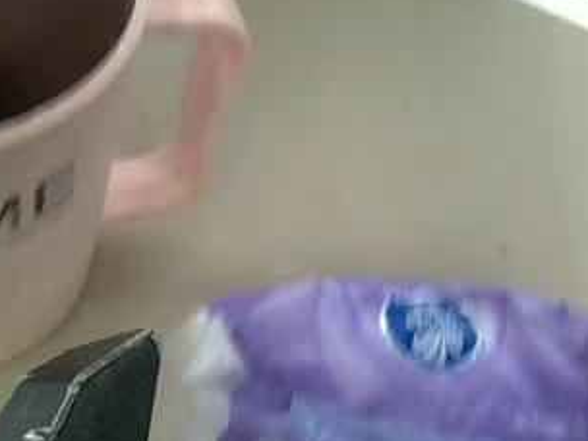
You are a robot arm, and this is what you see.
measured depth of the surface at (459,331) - 0.189 m
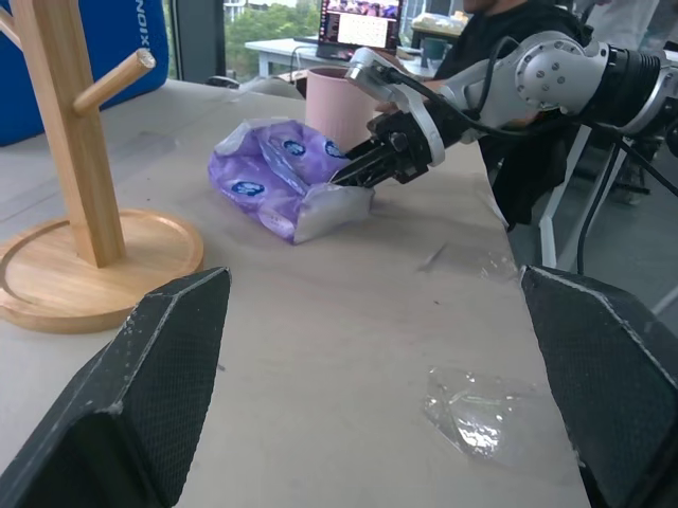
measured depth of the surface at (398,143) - 0.332 m
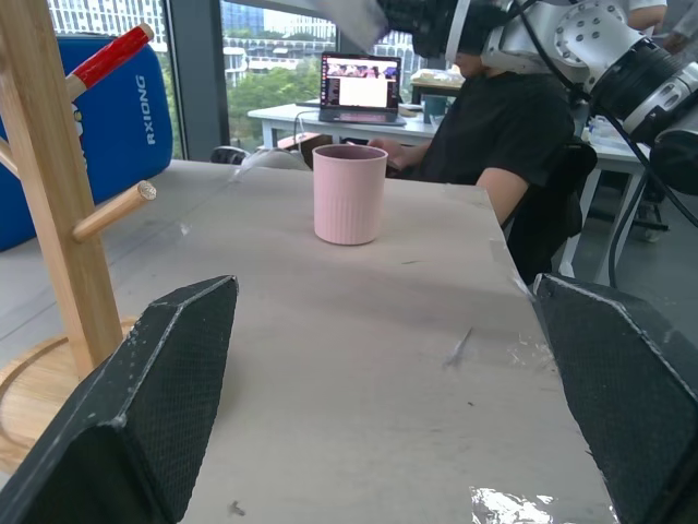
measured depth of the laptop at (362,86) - 1.543 m
